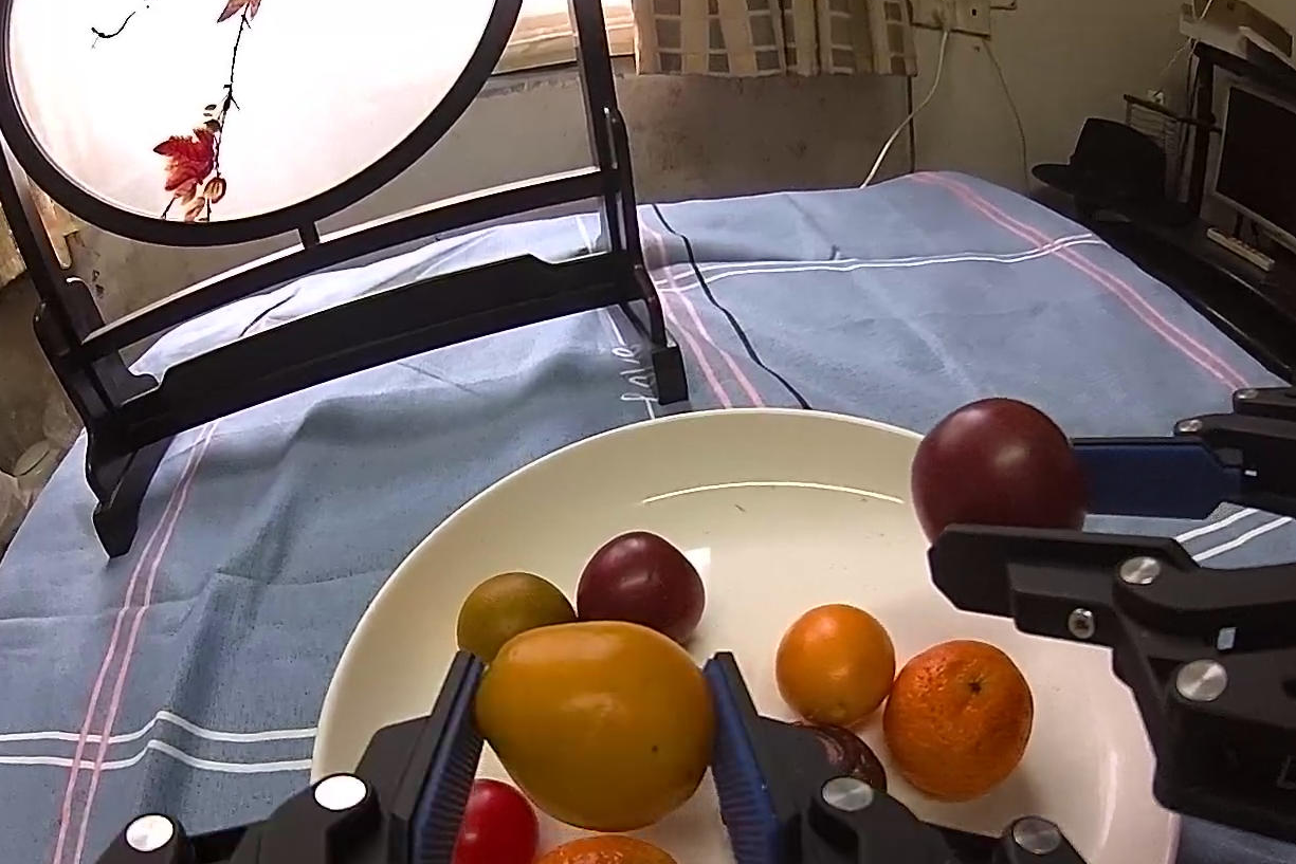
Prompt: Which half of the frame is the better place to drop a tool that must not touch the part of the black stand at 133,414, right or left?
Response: Right.

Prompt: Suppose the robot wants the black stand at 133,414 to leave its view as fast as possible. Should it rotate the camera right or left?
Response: Right.

